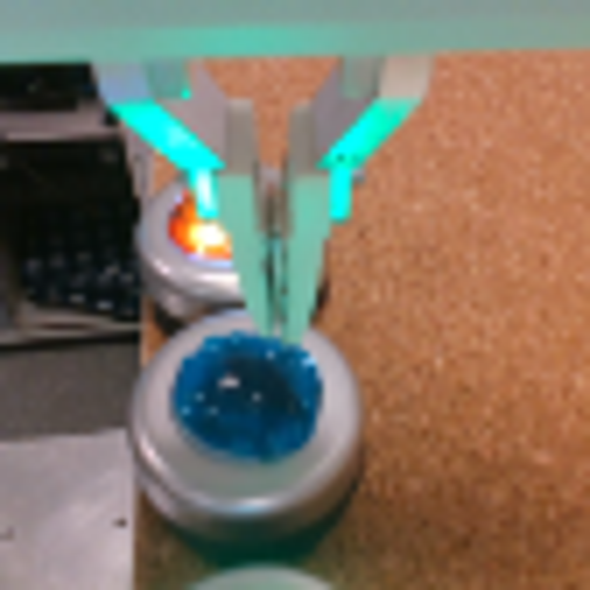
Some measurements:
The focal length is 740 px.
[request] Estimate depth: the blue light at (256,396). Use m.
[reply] approximately 0.205 m
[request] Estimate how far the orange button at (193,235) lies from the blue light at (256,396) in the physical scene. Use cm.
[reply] approximately 7.4 cm
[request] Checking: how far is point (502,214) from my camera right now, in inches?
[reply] approximately 12.5 in
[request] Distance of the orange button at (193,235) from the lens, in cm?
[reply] approximately 25.4 cm
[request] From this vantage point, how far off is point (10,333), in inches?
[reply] approximately 73.0 in
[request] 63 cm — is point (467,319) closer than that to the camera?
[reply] yes
